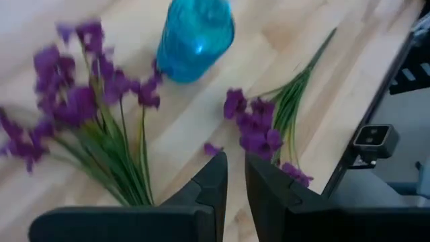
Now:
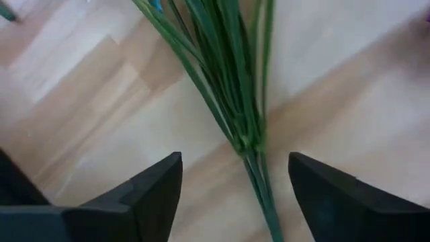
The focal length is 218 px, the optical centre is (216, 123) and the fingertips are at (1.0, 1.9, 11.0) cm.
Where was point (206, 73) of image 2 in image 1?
[119, 189]
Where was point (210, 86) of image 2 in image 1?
[121, 196]
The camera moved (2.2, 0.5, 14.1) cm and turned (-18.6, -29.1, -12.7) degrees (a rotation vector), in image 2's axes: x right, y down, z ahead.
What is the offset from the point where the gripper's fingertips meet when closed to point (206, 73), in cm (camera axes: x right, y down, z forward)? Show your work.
In image 1: (119, 189)
Lens distortion: small
Without the rotation = (119, 189) rotated by (18.6, 29.1, 12.7) degrees = (234, 105)
Shift in y = 105 - 73 = 32 px
Pixels from centre = 105 - 123 = -18 px
Depth = (focal length * move down - pixels from centre * move ahead) / shift = (218 * 0.5 - (-18) * 14.1) / 32 = (109 - (-253.8)) / 32 = 362.8 / 32 = 11.3 cm
Right of the camera = (x - centre x) * depth / focal length = (206 - 216) * 11.3 / 218 = -0.5 cm
Down from the camera = (y - centre y) * depth / focal length = (73 - 123) * 11.3 / 218 = -2.6 cm
Offset = (right, down, depth) - fingertips = (-0.5, -2.6, 11.3) - (1.0, 1.9, 11.0) = (-1.5, -4.5, 0.3) cm
Would closing now pinch that exact spot? no
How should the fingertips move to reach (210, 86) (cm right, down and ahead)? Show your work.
In image 1: (121, 196)
Lens distortion: small
Without the rotation = (121, 196) rotated by (18.6, 29.1, 12.7) degrees = (234, 111)
Shift in y = 111 - 86 = 25 px
Pixels from centre = 111 - 123 = -12 px
Depth = (focal length * move down - pixels from centre * move ahead) / shift = (218 * 0.5 - (-12) * 14.1) / 25 = (109 - (-169.2)) / 25 = 278.2 / 25 = 11.1 cm
Right of the camera = (x - centre x) * depth / focal length = (210 - 216) * 11.1 / 218 = -0.3 cm
Down from the camera = (y - centre y) * depth / focal length = (86 - 123) * 11.1 / 218 = -1.9 cm
Offset = (right, down, depth) - fingertips = (-0.3, -1.9, 11.1) - (1.0, 1.9, 11.0) = (-1.3, -3.8, 0.1) cm
Would closing now pinch that exact spot? no
